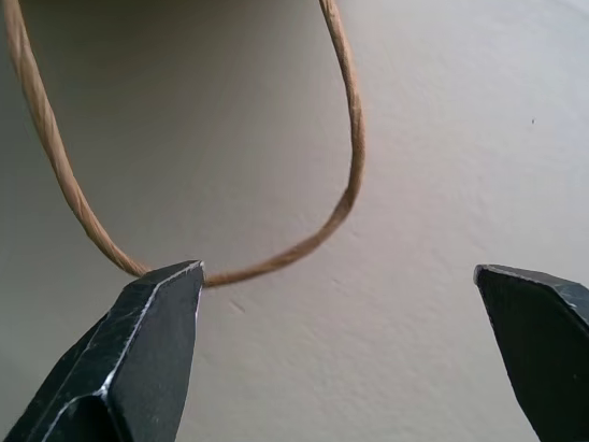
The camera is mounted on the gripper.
Along the camera's viewing axis, point (432,251) is 17 centimetres out.
From the viewpoint of this photo, point (260,317) is 16 centimetres away.
Along the camera's viewing axis, point (148,432) is 7 centimetres out.
